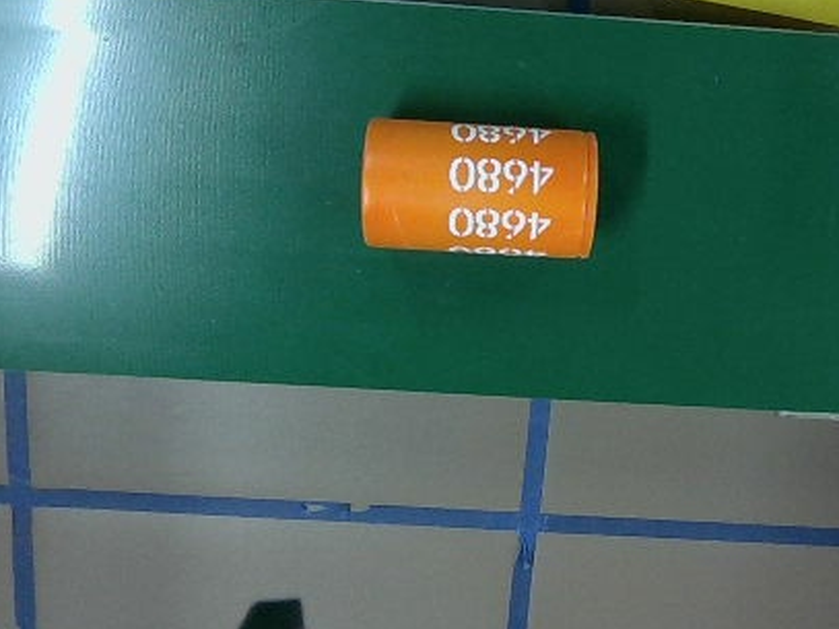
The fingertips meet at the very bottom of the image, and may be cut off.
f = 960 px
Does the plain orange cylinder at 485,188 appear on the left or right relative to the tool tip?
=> left
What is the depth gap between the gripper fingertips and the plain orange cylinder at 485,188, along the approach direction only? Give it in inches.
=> 6.6
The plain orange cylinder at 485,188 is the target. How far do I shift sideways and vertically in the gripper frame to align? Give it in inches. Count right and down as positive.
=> (-0.9, -2.6)
